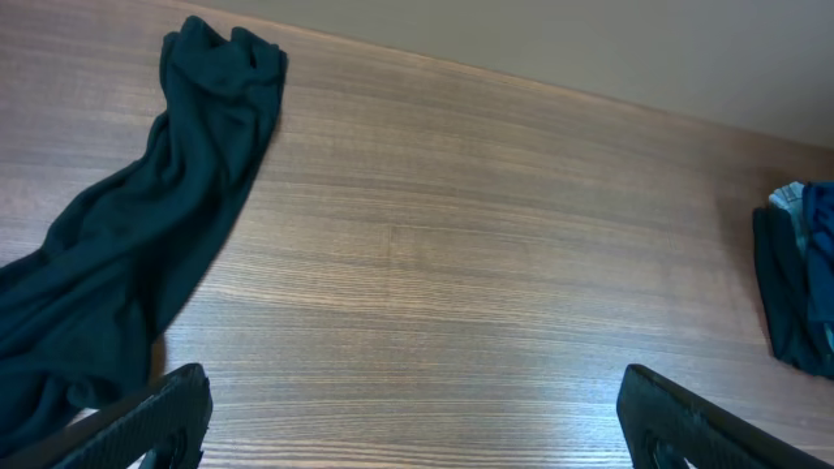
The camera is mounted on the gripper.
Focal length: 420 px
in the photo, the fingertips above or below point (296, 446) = above
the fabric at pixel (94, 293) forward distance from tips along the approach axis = 20.5 cm
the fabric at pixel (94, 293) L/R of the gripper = left
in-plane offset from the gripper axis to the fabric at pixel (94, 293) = left 25.6 cm, then down 11.5 cm
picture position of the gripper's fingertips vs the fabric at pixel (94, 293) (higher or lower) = lower
